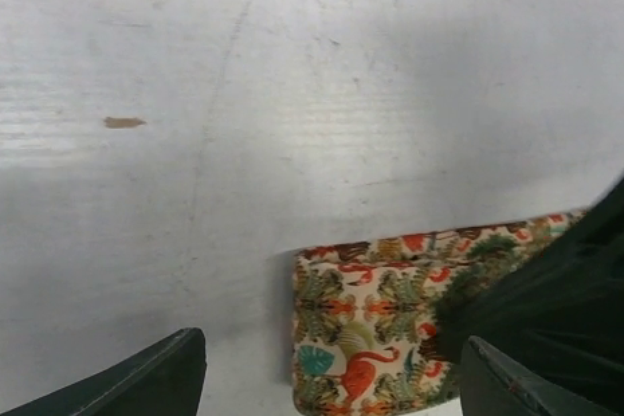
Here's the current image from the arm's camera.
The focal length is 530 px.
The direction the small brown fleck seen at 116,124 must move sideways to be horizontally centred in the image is right.
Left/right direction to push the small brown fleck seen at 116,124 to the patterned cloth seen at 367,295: right.
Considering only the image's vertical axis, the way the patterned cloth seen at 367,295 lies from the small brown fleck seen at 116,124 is down.
